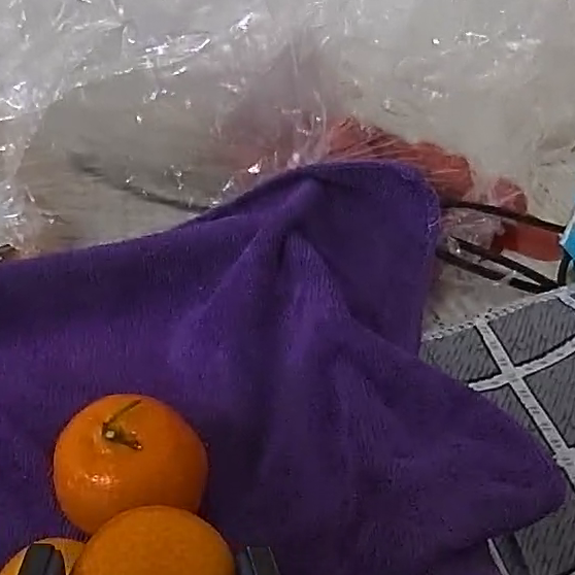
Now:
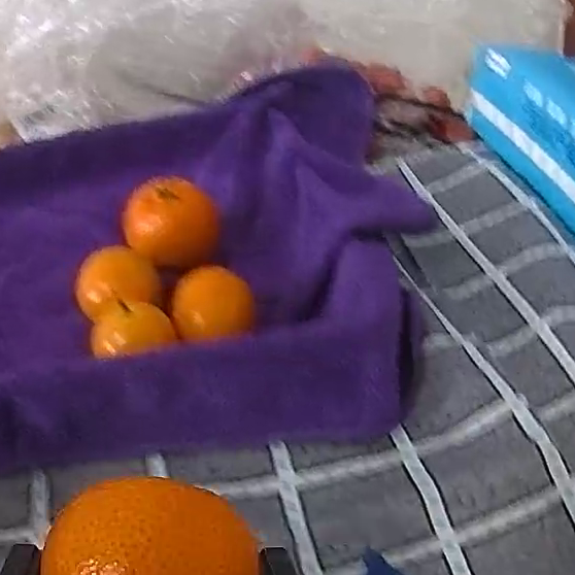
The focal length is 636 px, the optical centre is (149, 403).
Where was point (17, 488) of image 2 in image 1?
out of view
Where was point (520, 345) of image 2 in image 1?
out of view
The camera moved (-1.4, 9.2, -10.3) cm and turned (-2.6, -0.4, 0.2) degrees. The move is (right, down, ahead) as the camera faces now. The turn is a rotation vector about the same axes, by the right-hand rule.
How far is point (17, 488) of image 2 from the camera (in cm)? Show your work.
Same point in image 1: out of view, so can't triangulate
Depth ≈ 22.1 cm
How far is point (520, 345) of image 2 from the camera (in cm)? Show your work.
Same point in image 1: out of view, so can't triangulate
Depth ≈ 21.5 cm
